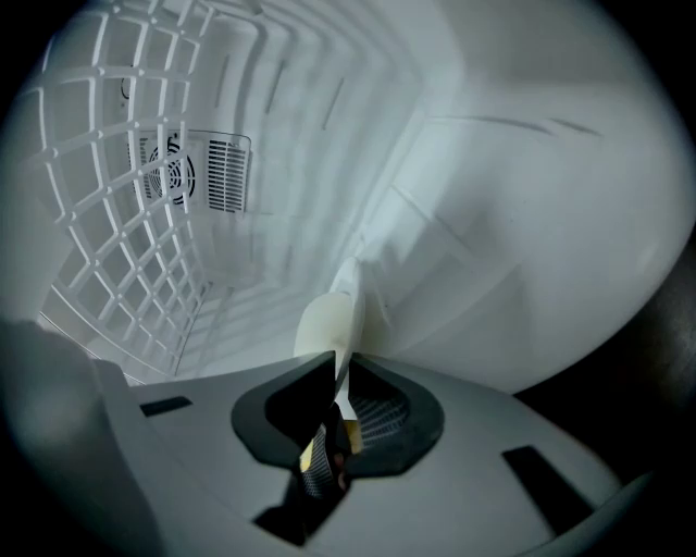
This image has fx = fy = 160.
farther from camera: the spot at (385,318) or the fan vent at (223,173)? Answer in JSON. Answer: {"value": "fan vent at (223,173)"}
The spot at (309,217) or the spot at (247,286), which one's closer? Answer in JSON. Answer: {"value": "spot at (309,217)"}
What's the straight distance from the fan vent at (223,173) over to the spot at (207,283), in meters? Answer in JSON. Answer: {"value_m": 0.175}
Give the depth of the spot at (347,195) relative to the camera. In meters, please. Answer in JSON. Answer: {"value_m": 0.184}
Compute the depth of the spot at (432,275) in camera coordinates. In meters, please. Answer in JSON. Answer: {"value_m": 0.086}
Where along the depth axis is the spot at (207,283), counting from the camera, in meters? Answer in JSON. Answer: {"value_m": 0.224}
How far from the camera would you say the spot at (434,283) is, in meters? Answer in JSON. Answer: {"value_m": 0.084}
